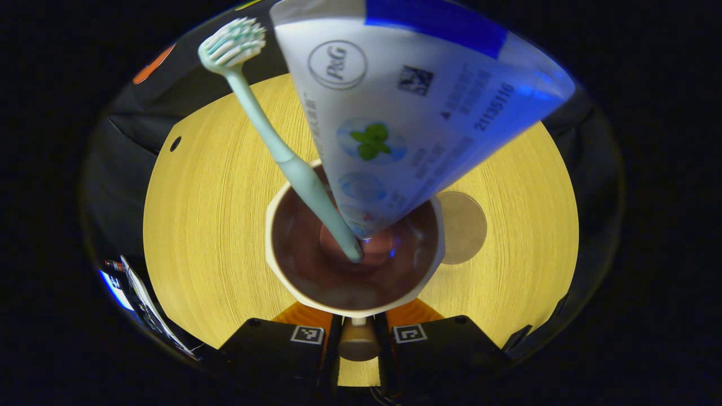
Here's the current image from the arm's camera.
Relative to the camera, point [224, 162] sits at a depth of 254 millimeters.
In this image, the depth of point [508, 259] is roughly 218 millimeters.
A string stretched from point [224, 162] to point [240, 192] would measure 89 millimeters.
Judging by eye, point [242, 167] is 251 millimeters from the camera.
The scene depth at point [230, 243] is 230 millimeters.
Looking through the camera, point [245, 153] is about 255 millimeters away.
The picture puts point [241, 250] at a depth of 229 millimeters.
